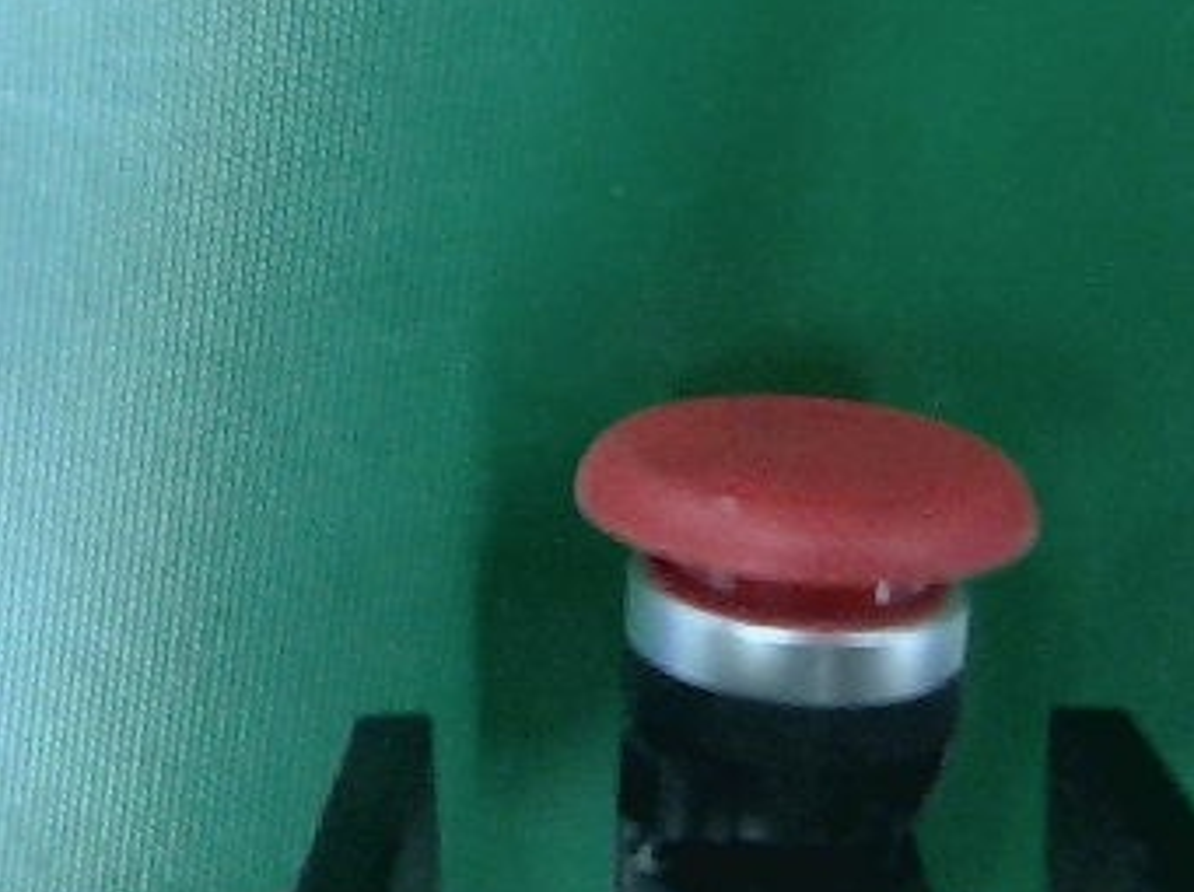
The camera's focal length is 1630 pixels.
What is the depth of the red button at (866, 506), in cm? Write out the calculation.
Actual size ≈ 4.1 cm
Edge pixels: (583, 459), (1035, 534)
Size in pixels = √((1035 - 583)² + (534 - 459)²) = 458 px
Depth = focal length · actual size / size in pixels = 1630 · 4.1 / 458 = 14.6 cm
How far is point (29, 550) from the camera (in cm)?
16.5
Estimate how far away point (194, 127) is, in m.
0.159
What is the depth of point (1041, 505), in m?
0.163
